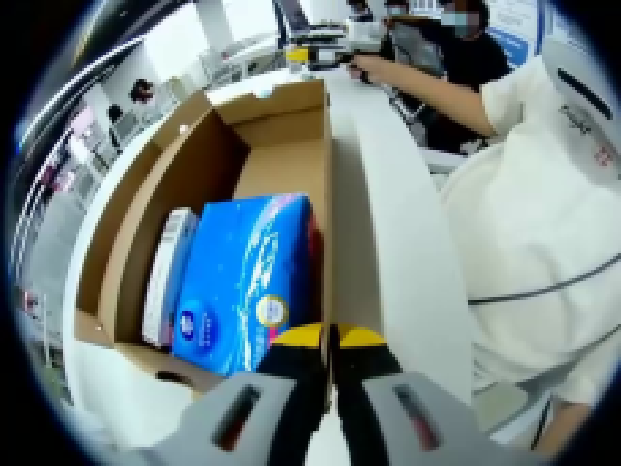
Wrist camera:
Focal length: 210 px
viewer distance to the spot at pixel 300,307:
5 inches
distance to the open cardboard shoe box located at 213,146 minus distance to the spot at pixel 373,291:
2 inches
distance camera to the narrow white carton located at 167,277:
5 inches
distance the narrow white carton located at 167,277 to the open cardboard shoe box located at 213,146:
7 inches
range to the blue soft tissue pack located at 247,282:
5 inches
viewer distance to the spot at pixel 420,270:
7 inches
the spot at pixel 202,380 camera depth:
3 inches
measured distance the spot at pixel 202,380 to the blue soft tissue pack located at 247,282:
3 inches
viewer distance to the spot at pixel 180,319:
5 inches
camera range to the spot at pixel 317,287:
7 inches
